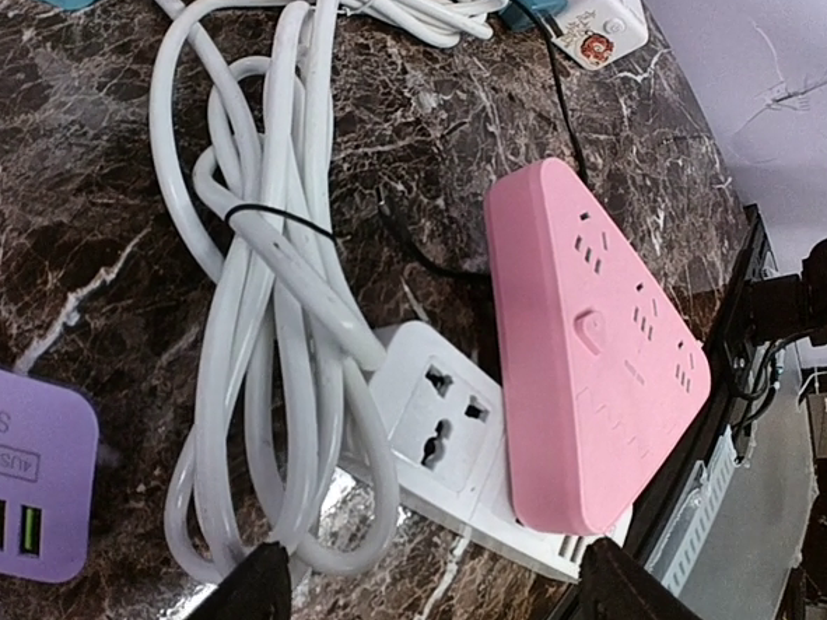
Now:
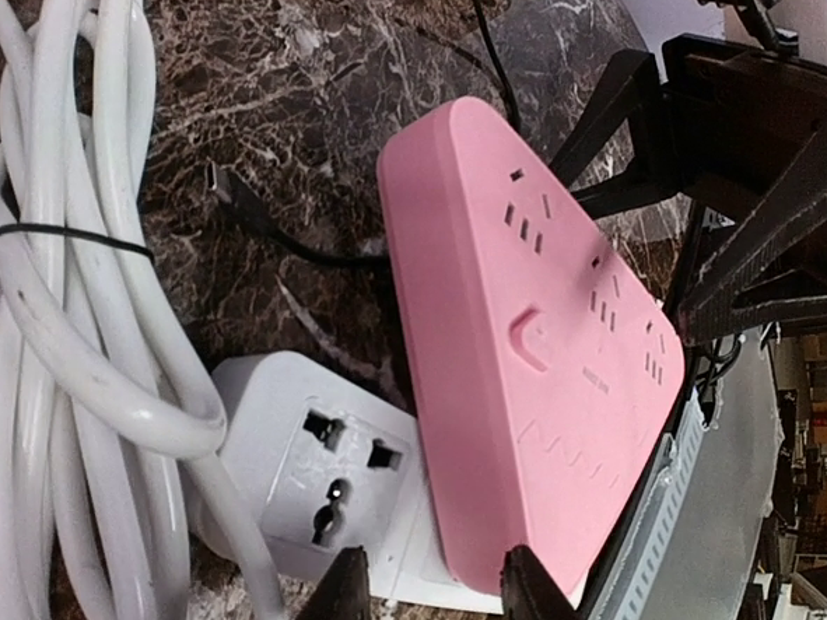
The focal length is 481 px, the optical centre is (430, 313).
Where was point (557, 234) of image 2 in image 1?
[611, 262]
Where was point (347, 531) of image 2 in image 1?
[446, 460]
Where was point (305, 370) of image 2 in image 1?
[430, 335]
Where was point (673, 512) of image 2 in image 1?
[703, 530]
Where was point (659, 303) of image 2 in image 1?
[699, 340]
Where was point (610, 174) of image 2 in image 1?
[661, 226]
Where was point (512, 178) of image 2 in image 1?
[581, 218]
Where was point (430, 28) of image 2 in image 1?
[518, 95]
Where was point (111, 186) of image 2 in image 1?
[314, 191]
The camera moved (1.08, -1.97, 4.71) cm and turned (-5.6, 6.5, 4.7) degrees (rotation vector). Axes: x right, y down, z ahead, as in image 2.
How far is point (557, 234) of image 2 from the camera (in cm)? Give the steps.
In image 1: (611, 262)
Lens distortion: too large to triangulate
Depth by eye ≈ 13.1 cm
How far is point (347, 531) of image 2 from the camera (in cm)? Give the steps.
In image 1: (446, 460)
Lens distortion: too large to triangulate
Depth by eye ≈ 10.5 cm
